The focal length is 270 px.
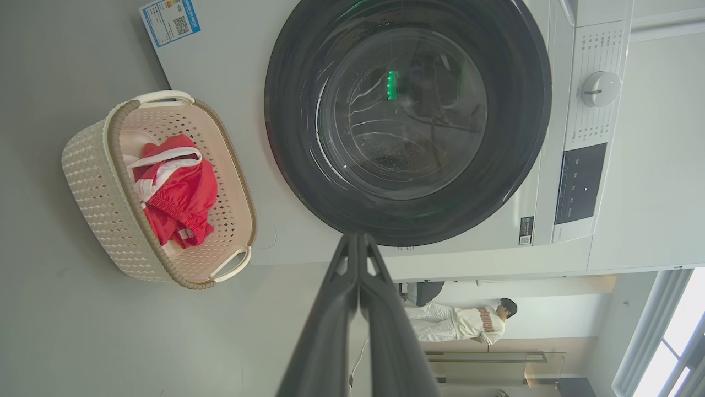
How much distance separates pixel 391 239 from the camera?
504mm
